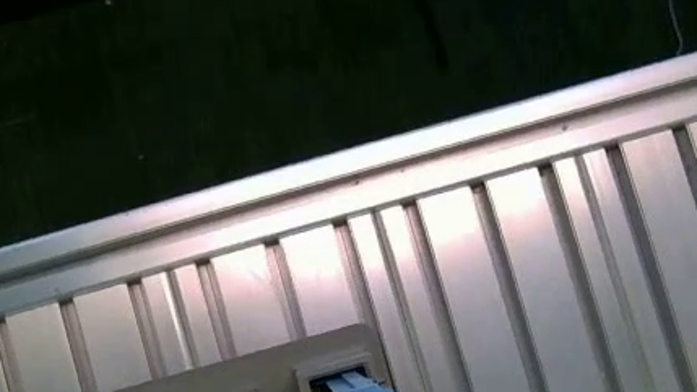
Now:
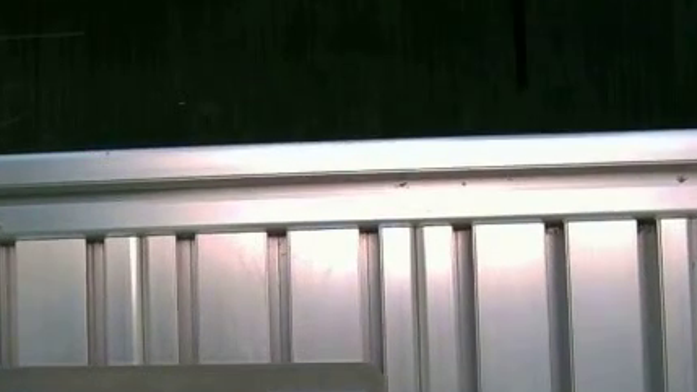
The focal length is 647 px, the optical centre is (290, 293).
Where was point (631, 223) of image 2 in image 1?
[533, 170]
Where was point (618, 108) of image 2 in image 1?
[533, 66]
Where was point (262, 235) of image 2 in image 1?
[260, 246]
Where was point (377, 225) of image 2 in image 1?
[345, 218]
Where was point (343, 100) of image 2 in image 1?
[287, 118]
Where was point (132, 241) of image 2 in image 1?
[162, 276]
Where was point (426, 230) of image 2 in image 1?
[382, 212]
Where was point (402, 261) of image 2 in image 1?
[370, 240]
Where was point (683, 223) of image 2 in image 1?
[572, 161]
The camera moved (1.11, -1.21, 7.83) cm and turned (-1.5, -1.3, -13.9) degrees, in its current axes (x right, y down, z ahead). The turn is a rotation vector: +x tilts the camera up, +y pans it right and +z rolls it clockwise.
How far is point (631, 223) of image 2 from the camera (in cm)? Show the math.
Match in image 1: (533, 170)
Lens distortion: small
Corrected for the turn = (533, 170) rotated by (1.5, 1.3, 13.9) degrees = (576, 216)
Disparity in x = 576 - 631 = -55 px
Pixels from centre = 576 - 290 = 286 px
Depth = (focal length × move right - pixels from centre × move ahead) / disparity = (647 × 1.11 - 286 × 7.83) / (-55) = (718.17 - 2239.38) / (-55) = -1521.21 / (-55) = 27.7 cm
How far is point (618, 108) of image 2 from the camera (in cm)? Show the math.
Match in image 1: (533, 66)
Lens distortion: small
Corrected for the turn = (533, 66) rotated by (1.5, 1.3, 13.9) degrees = (602, 113)
Disparity in x = 602 - 618 = -16 px
Pixels from centre = 602 - 290 = 312 px
Depth = (focal length × move right - pixels from centre × move ahead) / disparity = (647 × 1.11 - 312 × 7.83) / (-16) = (718.17 - 2442.96) / (-16) = -1724.79 / (-16) = 107.8 cm
